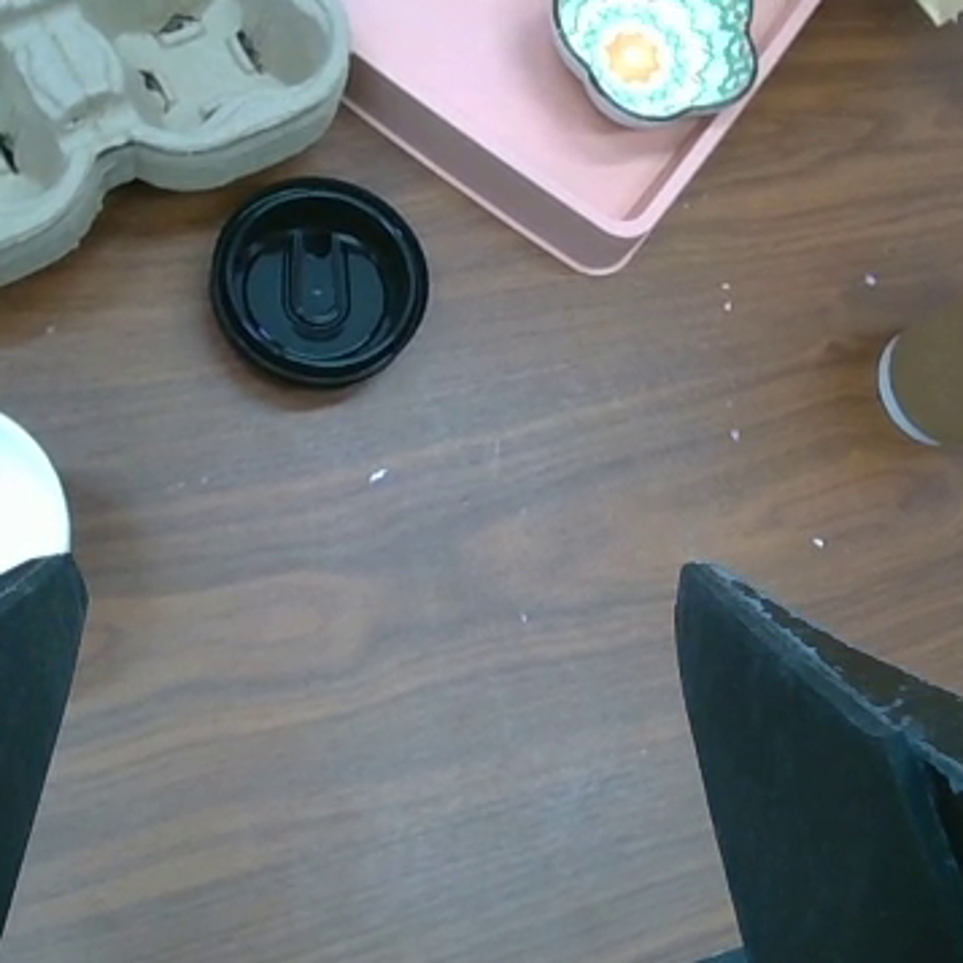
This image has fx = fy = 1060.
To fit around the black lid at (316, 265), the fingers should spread 0.09 m.
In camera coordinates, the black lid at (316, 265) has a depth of 0.45 m.
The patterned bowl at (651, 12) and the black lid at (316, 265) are 0.21 m apart.
